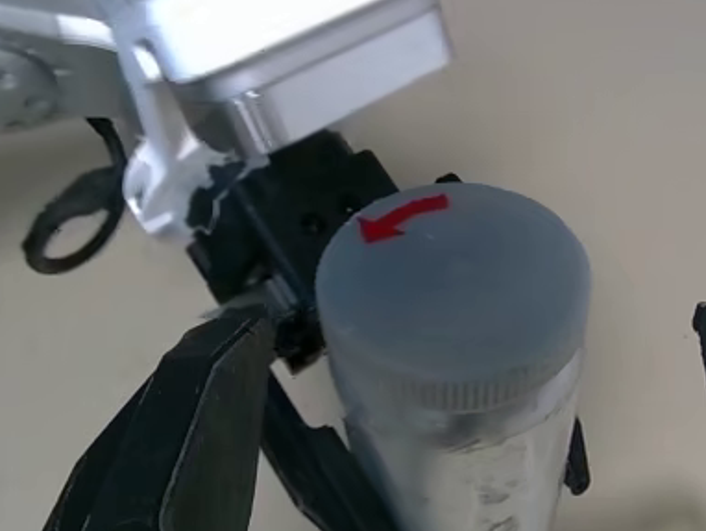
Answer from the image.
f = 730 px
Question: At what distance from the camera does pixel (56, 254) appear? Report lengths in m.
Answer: roughly 0.396 meters

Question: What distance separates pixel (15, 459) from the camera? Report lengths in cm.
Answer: roughly 32.2 centimeters

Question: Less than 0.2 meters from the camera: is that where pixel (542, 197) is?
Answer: no

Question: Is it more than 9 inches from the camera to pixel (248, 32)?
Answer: no

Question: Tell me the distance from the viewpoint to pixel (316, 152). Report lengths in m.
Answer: roughly 0.178 meters

